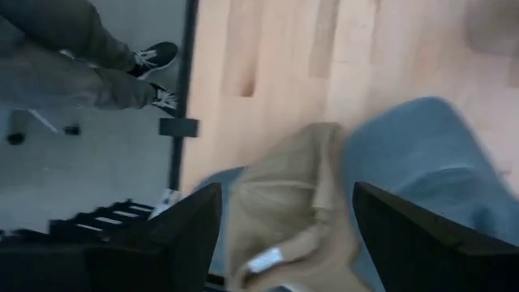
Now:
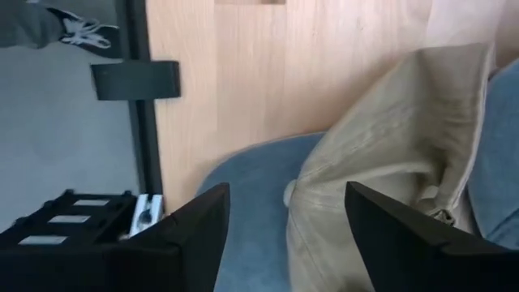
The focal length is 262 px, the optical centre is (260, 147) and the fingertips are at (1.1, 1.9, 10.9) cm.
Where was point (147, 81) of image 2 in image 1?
[183, 128]
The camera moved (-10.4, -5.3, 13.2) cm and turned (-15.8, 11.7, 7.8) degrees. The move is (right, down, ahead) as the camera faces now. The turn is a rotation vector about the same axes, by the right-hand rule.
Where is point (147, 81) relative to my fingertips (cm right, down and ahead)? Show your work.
In image 1: (183, 128)
Lens distortion: small
Corrected for the turn = (183, 128) rotated by (15.8, -11.7, -7.8) degrees = (106, 63)
Disparity in x = 106 - 147 = -41 px
Pixels from centre = 106 - 260 = -154 px
Depth = (focal length · move right - pixels from centre · move ahead) / disparity = (262 · (-10.4) - (-154) · 13.2) / (-41) = (-2724.8 - (-2032.8)) / (-41) = -692 / (-41) = 16.9 cm
Right of the camera = (x - centre x) · depth / focal length = (147 - 260) · 16.9 / 262 = -7.3 cm
Down from the camera = (y - centre y) · depth / focal length = (81 - 147) · 16.9 / 262 = -4.3 cm
From the fingertips = (right, down, depth) - fingertips = (-7.3, -4.3, 16.9) - (1.1, 1.9, 10.9) = (-8.4, -6.2, 6.0) cm
Is that point where the fingertips would close? no
